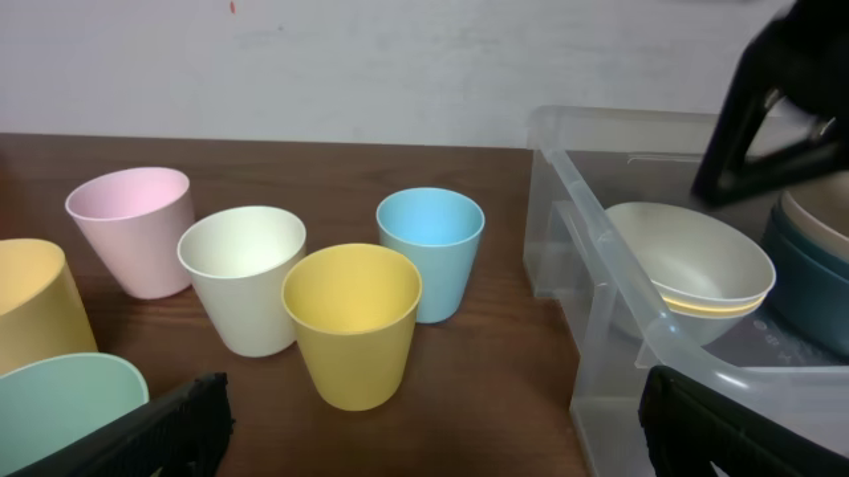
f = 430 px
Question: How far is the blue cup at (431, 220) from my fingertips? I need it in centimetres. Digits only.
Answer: 24.9

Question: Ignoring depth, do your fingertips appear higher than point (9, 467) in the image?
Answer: yes

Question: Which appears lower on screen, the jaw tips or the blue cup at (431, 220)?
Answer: the jaw tips

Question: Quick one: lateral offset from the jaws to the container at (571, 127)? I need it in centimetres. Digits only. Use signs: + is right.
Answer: 12.0

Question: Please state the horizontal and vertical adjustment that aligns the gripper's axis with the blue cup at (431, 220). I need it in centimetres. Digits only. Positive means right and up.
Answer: 0.4, -6.4

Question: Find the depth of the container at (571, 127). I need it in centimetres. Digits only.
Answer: 35.8

